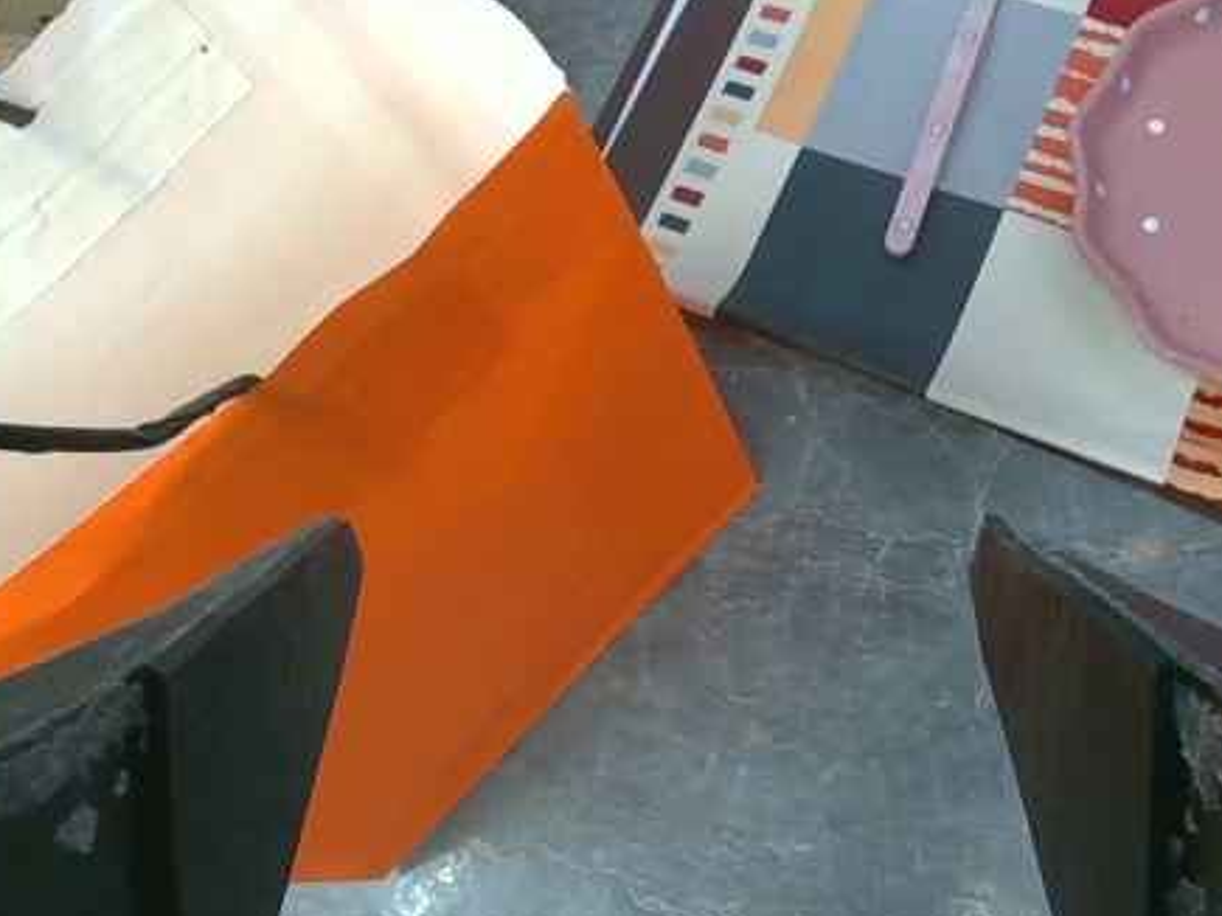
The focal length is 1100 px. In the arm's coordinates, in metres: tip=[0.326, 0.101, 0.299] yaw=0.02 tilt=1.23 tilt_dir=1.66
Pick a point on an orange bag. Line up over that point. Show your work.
Orange bag: pixel (487, 450)
Spot straight below the gripper: (816, 709)
Offset right in the picture ≈ -0.060 m
Offset up in the picture ≈ 0.046 m
Picture right, in the arm's axes = (cos(yaw), sin(yaw)) = (cos(0.02), sin(0.02)) = (1.000, 0.020)
Picture up, in the arm's axes = (-sin(yaw), cos(yaw)) = (-0.020, 1.000)
Move = offset right * picture right + offset up * picture up = -0.060 * (1.000, 0.020) + 0.046 * (-0.020, 1.000) = (-0.061, 0.045) m
New position = tip + move = (0.326, 0.101) + (-0.061, 0.045) = (0.265, 0.146) m
Length of the move = sqrt((-0.061)^2 + 0.045^2) = 0.076 m
Lined up before the move (within 0.02 m)? 0.076 >= 0.02, so no
